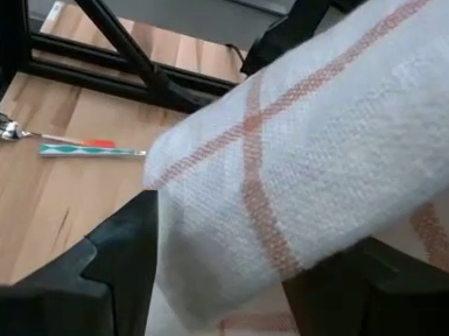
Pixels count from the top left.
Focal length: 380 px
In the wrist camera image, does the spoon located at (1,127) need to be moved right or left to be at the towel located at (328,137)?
right
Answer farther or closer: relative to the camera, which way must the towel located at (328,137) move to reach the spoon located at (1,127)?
farther
